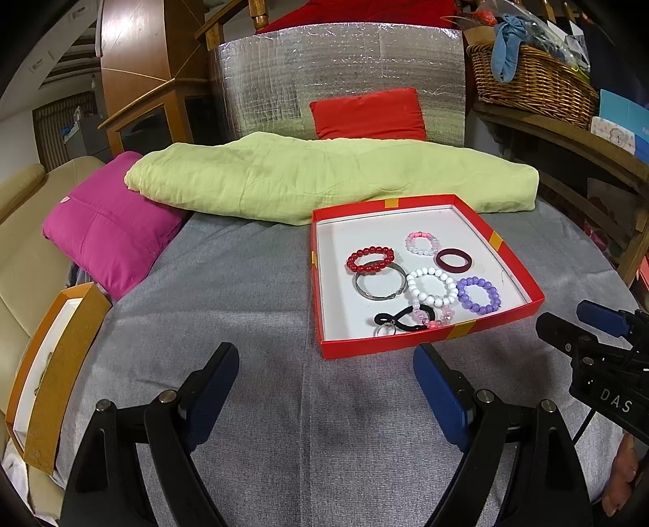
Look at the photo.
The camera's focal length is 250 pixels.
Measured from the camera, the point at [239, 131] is 87 centimeters away.
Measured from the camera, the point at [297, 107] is 80 centimeters away.
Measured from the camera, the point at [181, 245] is 43 centimeters away.
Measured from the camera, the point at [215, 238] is 43 centimeters away.
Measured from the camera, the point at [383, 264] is 29 centimeters away.
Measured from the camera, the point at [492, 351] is 20 centimeters away.
